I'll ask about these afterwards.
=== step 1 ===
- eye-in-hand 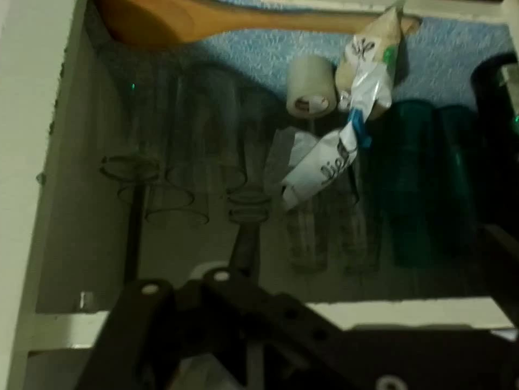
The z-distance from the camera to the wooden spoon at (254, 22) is 38.9cm.
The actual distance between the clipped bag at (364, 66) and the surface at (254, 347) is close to 35.7cm.
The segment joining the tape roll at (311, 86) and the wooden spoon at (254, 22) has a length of 9.1cm.
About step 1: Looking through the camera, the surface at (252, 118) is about 49.7cm away.
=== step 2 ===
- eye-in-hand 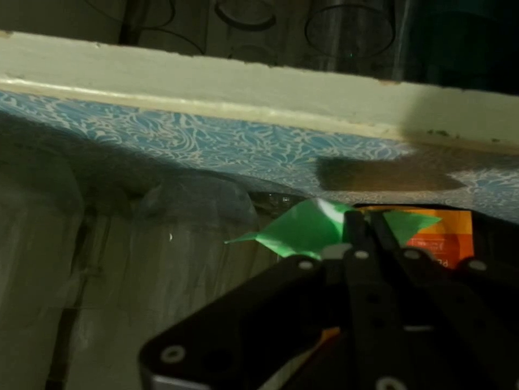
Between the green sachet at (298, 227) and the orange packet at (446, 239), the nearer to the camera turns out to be the green sachet.
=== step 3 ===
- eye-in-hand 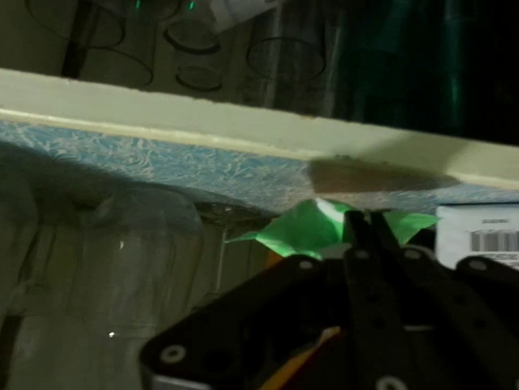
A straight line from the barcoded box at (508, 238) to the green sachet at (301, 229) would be 15.8cm long.
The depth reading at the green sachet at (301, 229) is 18.3cm.
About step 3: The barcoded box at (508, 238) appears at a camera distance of 24.7cm.
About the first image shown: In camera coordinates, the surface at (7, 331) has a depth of 23.7cm.
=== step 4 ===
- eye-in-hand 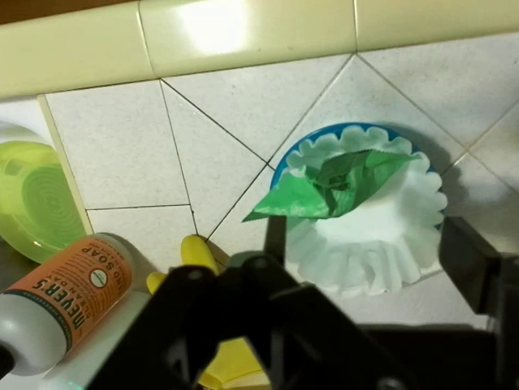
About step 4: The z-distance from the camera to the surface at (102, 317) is 36.0cm.
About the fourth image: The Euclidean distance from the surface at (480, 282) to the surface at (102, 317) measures 32.3cm.
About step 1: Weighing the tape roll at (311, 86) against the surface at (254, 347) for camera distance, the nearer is the surface at (254, 347).
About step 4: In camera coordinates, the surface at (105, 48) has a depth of 32.0cm.
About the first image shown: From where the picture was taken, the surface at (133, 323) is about 9.6cm away.
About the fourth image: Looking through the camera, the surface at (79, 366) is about 32.1cm away.
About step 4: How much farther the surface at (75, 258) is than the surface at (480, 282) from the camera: 22.4cm.
